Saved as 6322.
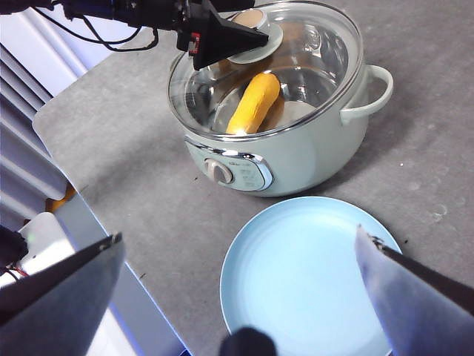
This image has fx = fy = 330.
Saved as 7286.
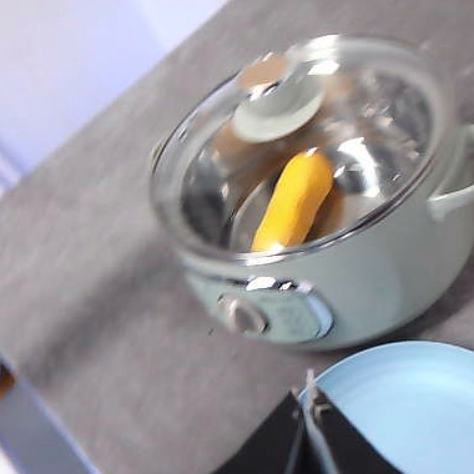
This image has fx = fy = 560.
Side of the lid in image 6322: right.
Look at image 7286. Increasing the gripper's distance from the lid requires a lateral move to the left.
